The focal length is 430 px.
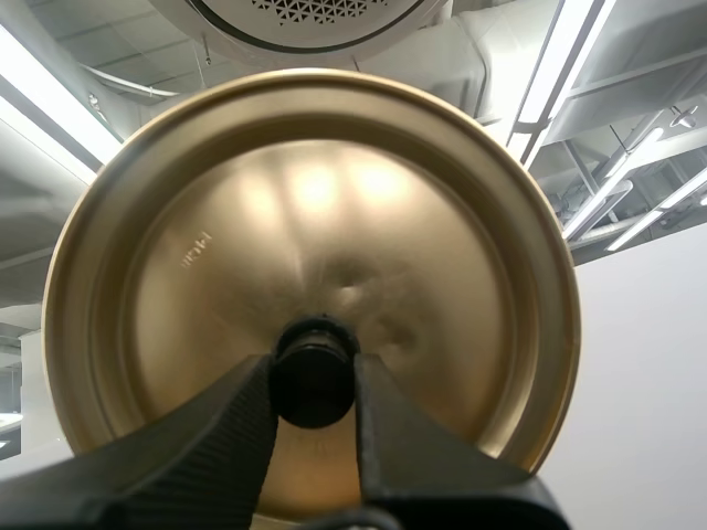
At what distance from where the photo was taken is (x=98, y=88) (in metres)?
2.066

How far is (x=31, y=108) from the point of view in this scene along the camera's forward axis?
4.882ft

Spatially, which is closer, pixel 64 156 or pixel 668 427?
pixel 668 427

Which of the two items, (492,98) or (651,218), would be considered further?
(651,218)

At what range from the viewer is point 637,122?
134.56 inches

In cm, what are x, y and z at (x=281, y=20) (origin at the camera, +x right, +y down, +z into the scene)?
(-26.0, -79.1, 138.2)

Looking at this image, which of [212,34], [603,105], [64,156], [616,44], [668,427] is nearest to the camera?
[668,427]

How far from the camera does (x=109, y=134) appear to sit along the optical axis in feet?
5.663

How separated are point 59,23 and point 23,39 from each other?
2.859 ft

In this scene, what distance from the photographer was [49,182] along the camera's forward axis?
205.8 centimetres

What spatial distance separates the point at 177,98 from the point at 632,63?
239.1 cm

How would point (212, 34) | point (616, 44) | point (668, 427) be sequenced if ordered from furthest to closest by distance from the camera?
1. point (616, 44)
2. point (212, 34)
3. point (668, 427)

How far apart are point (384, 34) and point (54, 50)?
1507 millimetres

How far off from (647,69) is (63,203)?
3.206 meters

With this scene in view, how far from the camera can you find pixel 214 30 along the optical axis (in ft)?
4.416

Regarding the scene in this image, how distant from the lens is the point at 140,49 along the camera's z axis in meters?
2.273

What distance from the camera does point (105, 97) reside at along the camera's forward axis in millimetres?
2069

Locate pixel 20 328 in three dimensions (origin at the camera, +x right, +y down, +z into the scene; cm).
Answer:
(-371.3, 70.2, 463.0)

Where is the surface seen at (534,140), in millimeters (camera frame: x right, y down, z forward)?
(963, -689, 2384)

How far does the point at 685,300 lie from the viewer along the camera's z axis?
1.585 feet

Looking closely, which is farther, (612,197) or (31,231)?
(612,197)

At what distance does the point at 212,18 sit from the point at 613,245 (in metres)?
5.469

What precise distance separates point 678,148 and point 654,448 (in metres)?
4.185
